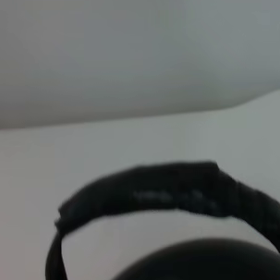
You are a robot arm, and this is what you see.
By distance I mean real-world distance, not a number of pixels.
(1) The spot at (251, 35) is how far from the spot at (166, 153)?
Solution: 13.1 cm
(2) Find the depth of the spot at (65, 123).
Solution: 61.2 cm
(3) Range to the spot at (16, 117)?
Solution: 62.5 cm
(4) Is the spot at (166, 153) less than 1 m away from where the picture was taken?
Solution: Yes
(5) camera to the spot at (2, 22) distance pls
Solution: 54.8 cm
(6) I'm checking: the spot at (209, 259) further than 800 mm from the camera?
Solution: No
